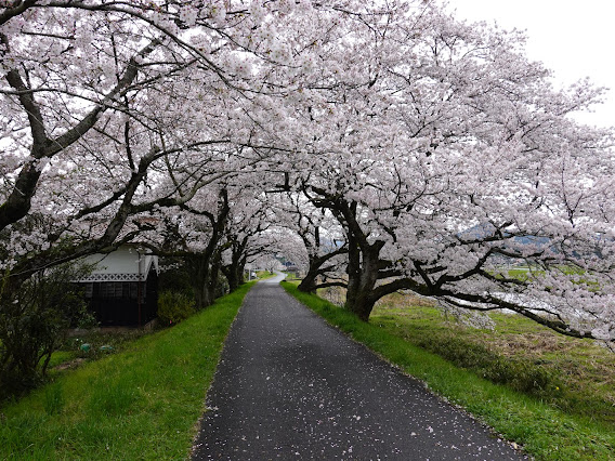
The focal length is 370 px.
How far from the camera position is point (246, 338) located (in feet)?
33.1

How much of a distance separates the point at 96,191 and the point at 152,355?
6.13m

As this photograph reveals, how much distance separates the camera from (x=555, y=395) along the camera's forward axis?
7042 mm

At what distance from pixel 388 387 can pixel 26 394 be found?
6654 millimetres

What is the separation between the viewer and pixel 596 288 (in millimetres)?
6991

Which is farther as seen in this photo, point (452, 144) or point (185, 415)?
point (452, 144)

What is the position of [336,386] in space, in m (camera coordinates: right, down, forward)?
(0.47, 2.55, 6.08)

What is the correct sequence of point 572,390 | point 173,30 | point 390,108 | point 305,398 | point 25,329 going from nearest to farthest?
point 173,30, point 305,398, point 25,329, point 572,390, point 390,108

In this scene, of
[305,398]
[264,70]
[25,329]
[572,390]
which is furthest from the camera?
[572,390]

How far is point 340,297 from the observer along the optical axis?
2837cm

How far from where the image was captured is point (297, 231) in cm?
2141

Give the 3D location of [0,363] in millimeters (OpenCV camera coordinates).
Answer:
(-5372, 2321, 6421)

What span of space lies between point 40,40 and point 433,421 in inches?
300

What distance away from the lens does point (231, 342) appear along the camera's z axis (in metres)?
9.49

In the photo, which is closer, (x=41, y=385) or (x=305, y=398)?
(x=305, y=398)

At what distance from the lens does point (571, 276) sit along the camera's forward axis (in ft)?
23.5

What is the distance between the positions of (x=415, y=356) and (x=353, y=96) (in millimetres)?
6302

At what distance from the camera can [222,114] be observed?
765cm

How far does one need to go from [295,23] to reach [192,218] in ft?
39.5

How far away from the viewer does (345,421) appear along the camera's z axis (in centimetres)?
477

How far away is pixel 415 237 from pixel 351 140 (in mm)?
2980

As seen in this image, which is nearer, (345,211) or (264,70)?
(264,70)

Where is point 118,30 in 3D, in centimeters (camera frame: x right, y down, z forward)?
(-227, -240, 444)
